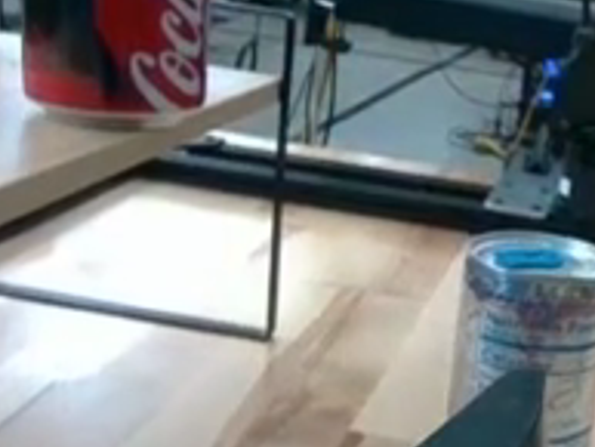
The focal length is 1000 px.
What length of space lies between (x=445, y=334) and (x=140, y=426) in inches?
7.54

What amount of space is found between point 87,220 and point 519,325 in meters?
0.510

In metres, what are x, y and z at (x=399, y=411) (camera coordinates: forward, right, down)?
(0.502, 0.051, 0.094)

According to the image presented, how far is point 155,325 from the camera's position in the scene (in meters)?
0.592

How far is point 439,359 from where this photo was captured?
0.561m

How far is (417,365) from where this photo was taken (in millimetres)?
552

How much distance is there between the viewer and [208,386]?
52.5cm

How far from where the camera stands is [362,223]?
0.777 meters

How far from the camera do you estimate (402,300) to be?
63.9 cm

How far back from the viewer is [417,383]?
0.532 m

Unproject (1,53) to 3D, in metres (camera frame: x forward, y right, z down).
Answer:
(0.530, -0.134, -0.080)

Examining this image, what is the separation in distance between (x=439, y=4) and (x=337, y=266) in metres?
0.518

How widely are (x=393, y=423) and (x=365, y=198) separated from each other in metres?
0.340

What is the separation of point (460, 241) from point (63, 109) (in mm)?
398

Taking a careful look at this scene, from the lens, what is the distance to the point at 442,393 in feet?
1.710

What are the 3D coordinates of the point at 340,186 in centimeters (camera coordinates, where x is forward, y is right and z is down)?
(82.6, 3.7, -3.0)

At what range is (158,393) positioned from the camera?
0.517 metres
